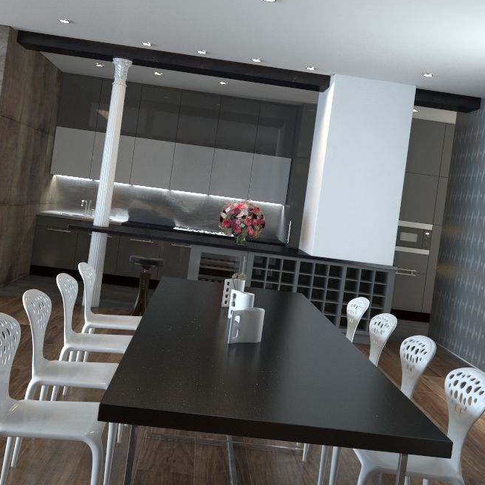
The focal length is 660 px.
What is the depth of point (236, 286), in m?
4.406
